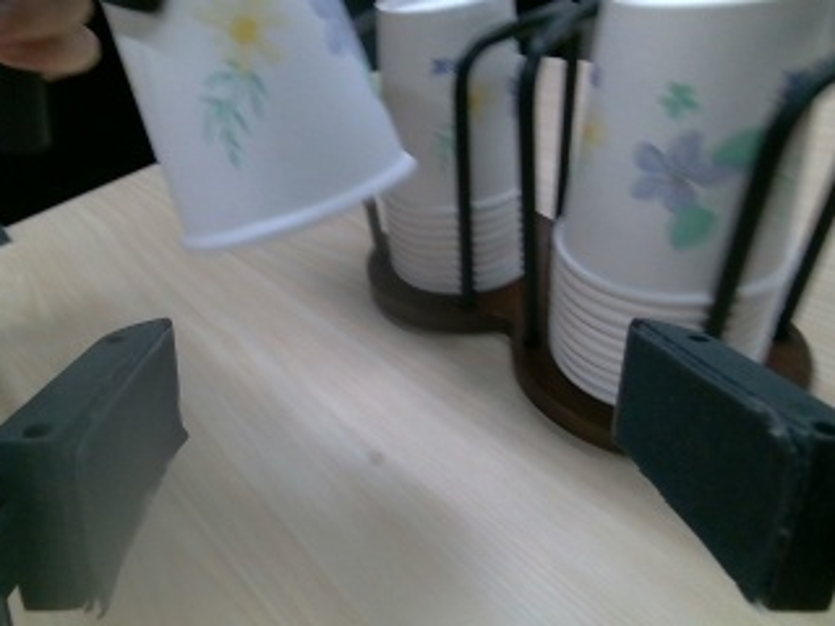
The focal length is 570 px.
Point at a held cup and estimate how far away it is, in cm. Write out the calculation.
Location: (251, 105)
Endpoints: (149, 133), (364, 58)
Size in the image = sqrt((364 - 149)^2 + (133 - 58)^2) = 228 px
Actual size: about 5.7 cm
Distance from the camera = focal length * actual size / size in the image = 570 * 5.7 / 228 = 14.2 cm
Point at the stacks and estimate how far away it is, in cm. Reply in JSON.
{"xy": [669, 196], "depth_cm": 15.5}
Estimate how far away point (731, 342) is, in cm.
17.7
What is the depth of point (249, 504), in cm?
21.4
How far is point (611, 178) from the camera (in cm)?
16.5
